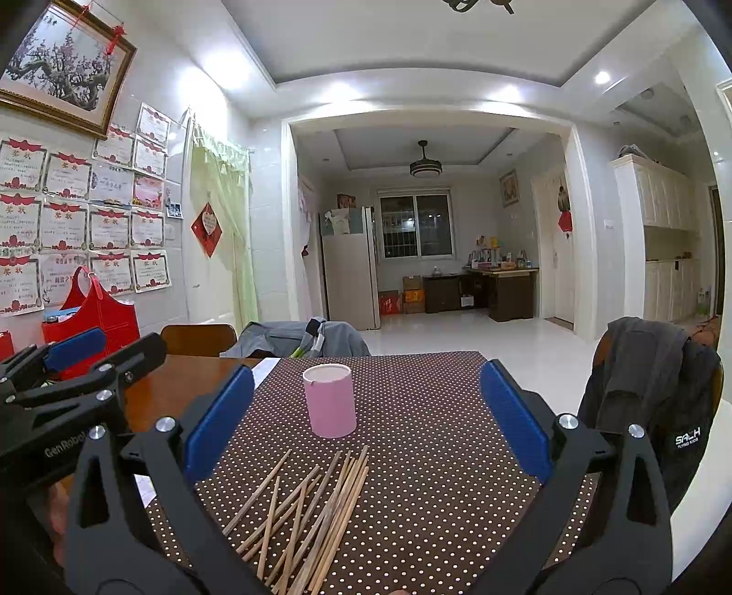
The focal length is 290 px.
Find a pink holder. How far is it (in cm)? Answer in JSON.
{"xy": [330, 401], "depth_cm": 42.0}
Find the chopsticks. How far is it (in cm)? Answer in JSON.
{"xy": [311, 513], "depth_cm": 25.3}
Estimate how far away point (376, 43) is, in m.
1.50
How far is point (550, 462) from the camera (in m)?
0.06
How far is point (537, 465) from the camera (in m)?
0.06
